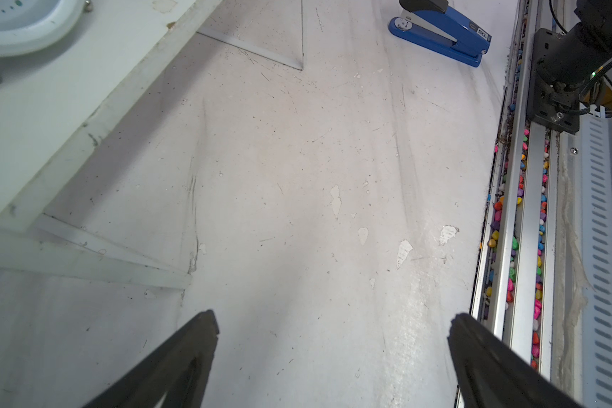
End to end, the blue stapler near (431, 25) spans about 5.5 inches.
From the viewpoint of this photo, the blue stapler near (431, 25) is 14.5 inches away.
